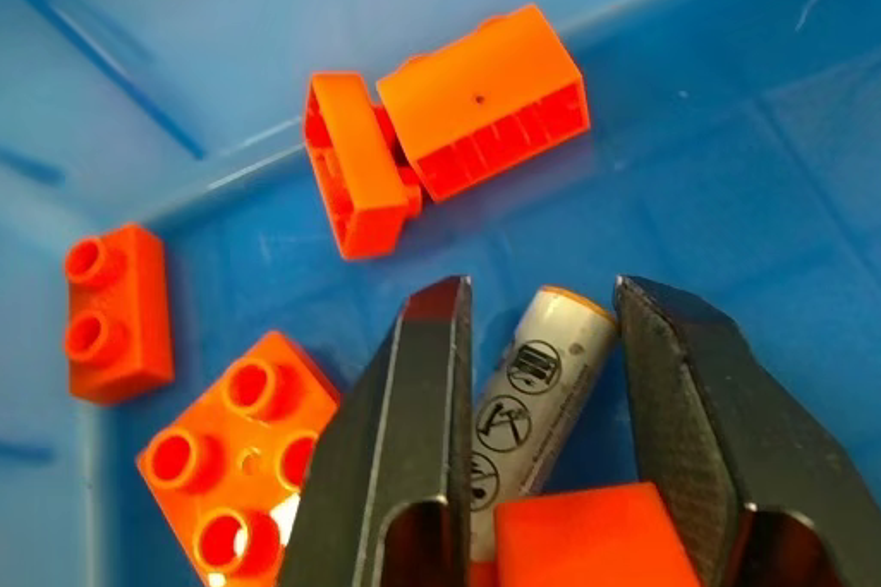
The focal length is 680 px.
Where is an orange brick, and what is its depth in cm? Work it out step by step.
Position in the image: (605, 574)
Edges: (498, 574), (696, 574)
Apparent size = 696 − 498 = 198 px
True size ≈ 1.8 cm
Distance = focal length × true size ÷ apparent size = 680 × 1.8 ÷ 198 = 6.2 cm
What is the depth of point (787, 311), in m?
0.103
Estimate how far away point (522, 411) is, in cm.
9.6
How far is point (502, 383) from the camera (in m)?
0.098
